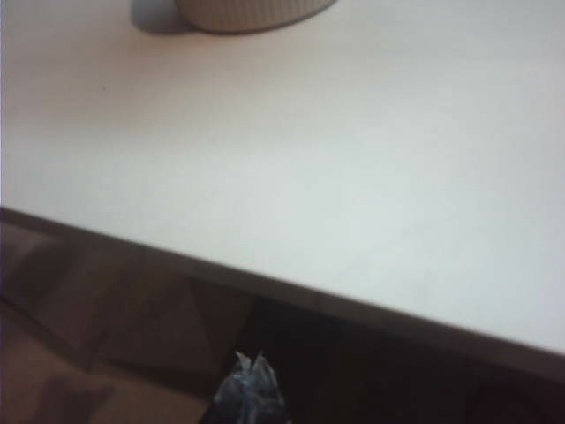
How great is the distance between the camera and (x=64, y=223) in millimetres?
254

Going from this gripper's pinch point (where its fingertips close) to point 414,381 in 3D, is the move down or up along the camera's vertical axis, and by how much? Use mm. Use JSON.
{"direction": "down", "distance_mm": 313}

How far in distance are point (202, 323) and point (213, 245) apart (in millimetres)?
871

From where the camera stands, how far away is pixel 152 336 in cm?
103.0

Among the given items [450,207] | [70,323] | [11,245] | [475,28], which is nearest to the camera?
[450,207]

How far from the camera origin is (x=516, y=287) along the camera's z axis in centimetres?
17.6

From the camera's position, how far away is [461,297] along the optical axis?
0.177 m

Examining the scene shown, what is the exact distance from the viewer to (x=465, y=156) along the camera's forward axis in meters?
0.235

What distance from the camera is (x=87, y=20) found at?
497mm

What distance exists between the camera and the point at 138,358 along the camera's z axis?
99.5 centimetres

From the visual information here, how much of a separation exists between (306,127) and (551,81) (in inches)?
6.54

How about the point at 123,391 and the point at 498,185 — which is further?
the point at 123,391

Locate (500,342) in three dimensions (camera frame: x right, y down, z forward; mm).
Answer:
(87, 53, 164)

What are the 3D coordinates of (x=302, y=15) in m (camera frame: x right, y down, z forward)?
(0.014, -0.191, 0.395)

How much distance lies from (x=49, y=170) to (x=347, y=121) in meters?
0.217

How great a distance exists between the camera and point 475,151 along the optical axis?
237mm

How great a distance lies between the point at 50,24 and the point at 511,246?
1.906 ft

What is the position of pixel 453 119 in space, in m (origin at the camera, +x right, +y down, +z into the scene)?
(0.107, -0.059, 0.259)

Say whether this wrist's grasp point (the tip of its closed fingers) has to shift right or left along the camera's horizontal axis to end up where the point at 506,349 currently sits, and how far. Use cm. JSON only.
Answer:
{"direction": "right", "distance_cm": 9.8}

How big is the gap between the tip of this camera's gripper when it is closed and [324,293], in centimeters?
9.9

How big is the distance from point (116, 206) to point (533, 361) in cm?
23.6

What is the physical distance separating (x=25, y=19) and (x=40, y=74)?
0.687 feet

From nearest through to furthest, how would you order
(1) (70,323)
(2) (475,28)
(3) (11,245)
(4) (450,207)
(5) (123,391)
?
(4) (450,207) < (2) (475,28) < (5) (123,391) < (1) (70,323) < (3) (11,245)

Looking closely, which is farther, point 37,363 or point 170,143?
point 37,363

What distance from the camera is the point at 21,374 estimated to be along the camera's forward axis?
3.367 ft

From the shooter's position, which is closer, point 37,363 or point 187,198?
point 187,198

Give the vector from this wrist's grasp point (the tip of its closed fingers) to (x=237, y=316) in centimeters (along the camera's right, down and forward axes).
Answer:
(-12.0, 23.3, 92.9)
